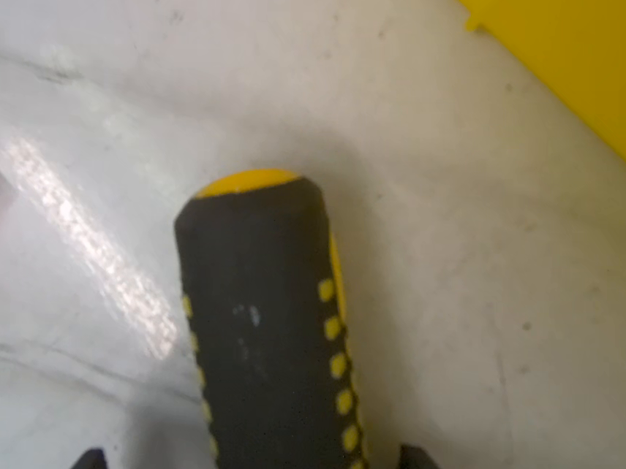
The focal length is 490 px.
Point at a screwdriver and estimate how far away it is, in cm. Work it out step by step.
Position in the image: (260, 269)
Endpoints: (210, 435), (358, 408)
Size in the image = √((358 - 210)² + (435 - 408)²) = 150 px
Real size ≈ 2.4 cm
Depth = focal length × real size / size in the image = 490 × 2.4 / 150 = 7.8 cm
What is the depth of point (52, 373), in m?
0.10
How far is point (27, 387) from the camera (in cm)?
10.4
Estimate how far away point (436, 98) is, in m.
0.09
